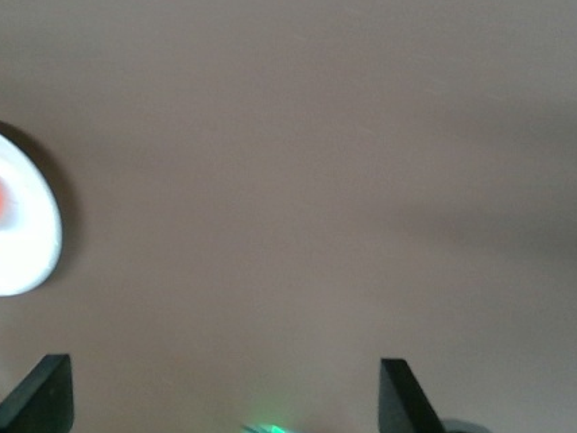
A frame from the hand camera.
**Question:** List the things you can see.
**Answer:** White round object, dark gripper jaws, green light, plain surface

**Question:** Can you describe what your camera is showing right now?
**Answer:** I see a mostly bare, beige-grey surface with a white round object cut off by the left edge, showing a reddish patch on it. The two dark jaws of my gripper reach in from the bottom, with a green glow between them. Soft shadows fall across the right side of the surface.

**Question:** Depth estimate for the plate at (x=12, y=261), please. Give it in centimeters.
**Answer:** Around 61.9 cm.

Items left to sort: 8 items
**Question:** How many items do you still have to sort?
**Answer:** 8 items

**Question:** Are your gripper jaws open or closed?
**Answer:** Open

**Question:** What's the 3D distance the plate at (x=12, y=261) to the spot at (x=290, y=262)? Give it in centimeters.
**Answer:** Straight line: 33.7 cm.

